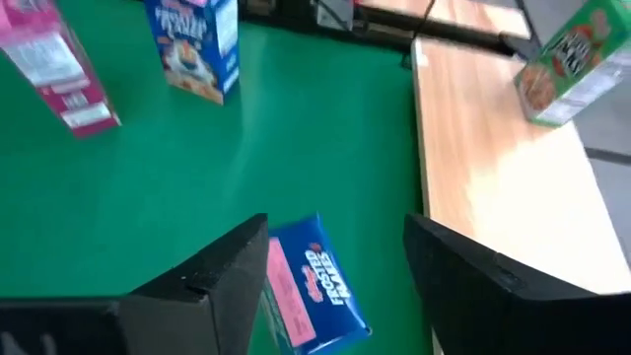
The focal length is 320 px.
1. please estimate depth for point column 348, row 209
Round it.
The camera is 33cm from point column 348, row 209.
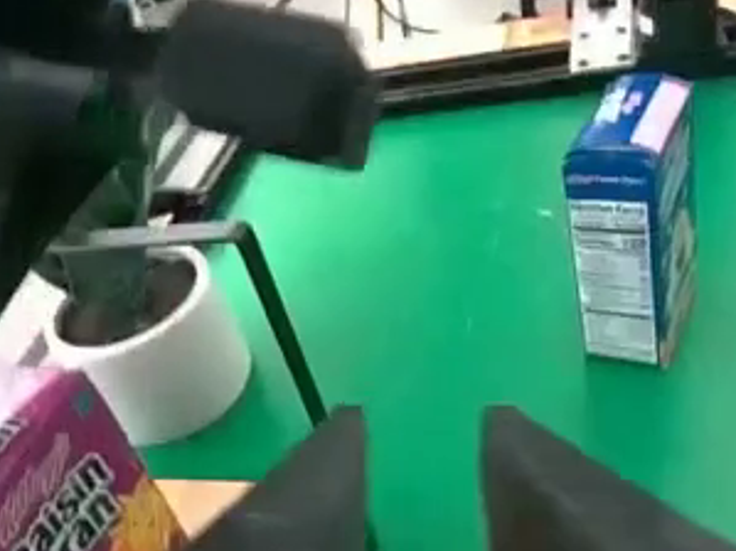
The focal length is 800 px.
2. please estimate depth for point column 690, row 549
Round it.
The camera is 7cm from point column 690, row 549.
